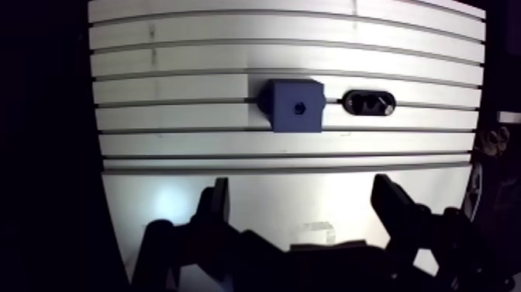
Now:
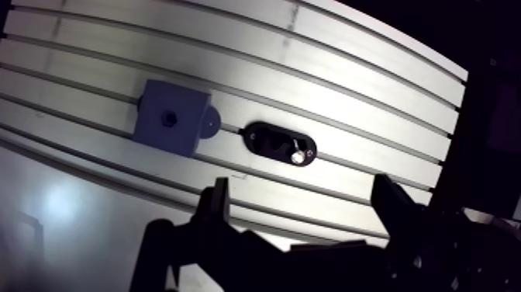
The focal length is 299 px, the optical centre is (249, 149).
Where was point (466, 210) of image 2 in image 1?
[501, 113]
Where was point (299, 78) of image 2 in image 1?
[370, 50]
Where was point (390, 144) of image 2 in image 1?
[442, 82]
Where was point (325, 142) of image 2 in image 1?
[399, 93]
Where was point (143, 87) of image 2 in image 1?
[258, 87]
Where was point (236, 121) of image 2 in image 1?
[335, 94]
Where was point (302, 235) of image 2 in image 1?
[397, 166]
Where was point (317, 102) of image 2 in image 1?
[387, 65]
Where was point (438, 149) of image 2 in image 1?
[475, 77]
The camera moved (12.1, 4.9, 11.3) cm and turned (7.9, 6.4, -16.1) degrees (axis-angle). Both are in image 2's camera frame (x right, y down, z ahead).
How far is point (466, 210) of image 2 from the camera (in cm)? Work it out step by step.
Match in image 1: (501, 113)
Lens distortion: too large to triangulate
Estimated depth ≈ 155.8 cm
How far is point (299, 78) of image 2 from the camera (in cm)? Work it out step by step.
Match in image 1: (370, 50)
Lens distortion: too large to triangulate
Estimated depth ≈ 39.7 cm
